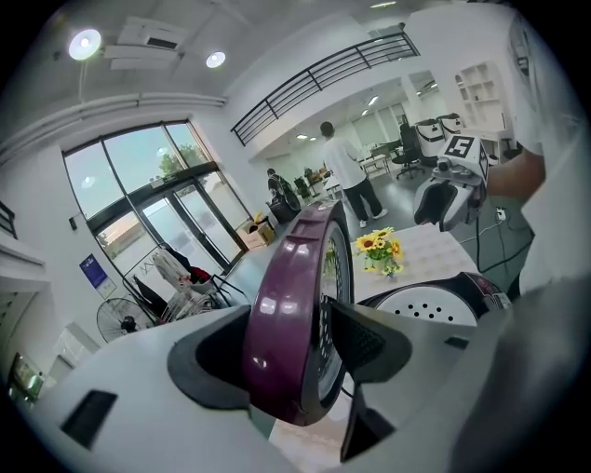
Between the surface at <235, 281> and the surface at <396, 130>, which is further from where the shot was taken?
It's the surface at <396, 130>.

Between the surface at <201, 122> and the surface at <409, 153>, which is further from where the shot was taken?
It's the surface at <201, 122>.

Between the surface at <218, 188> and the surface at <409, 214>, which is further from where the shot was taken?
It's the surface at <218, 188>.

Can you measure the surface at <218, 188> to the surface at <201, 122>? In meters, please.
2.18 meters or so.

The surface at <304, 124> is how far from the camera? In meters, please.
Depth: 3.67 meters.

